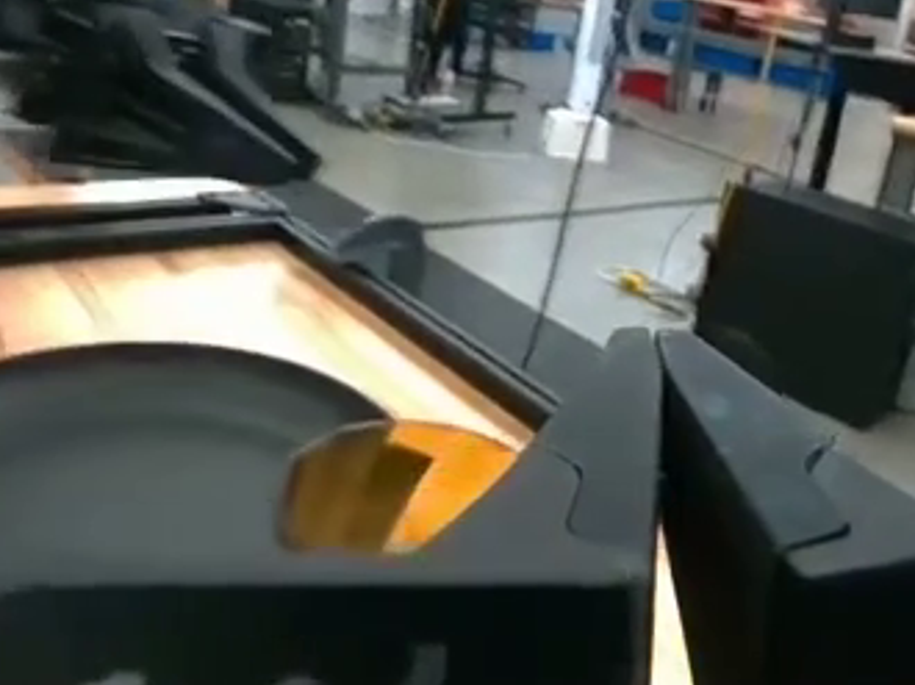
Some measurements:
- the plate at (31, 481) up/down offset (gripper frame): down: 21cm
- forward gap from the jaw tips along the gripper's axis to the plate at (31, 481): 25cm
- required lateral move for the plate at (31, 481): left
